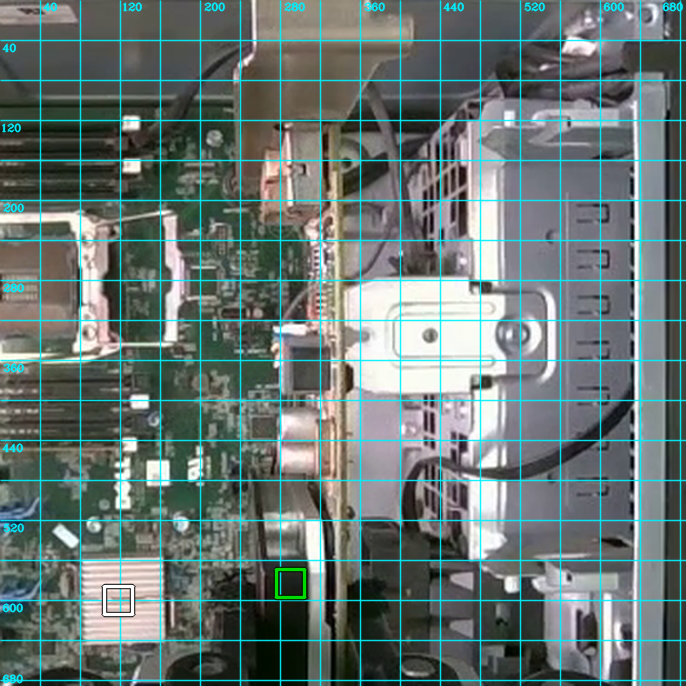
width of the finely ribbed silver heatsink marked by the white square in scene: 4.3 centimetres
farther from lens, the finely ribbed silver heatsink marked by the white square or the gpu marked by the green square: The finely ribbed silver heatsink
